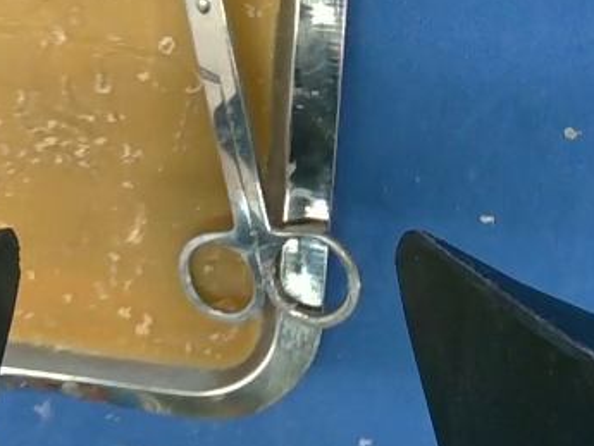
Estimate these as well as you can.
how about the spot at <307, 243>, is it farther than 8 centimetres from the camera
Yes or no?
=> Yes
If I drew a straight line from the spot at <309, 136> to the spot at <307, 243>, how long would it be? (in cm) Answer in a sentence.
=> They're about 3.0 centimetres apart.
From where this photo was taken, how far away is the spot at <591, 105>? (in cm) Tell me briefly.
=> Close to 18.1 centimetres.
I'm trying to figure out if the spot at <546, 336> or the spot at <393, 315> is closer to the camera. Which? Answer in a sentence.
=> The spot at <546, 336> is in front.
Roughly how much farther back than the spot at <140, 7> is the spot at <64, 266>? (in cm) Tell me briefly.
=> Approximately 2.8 centimetres.
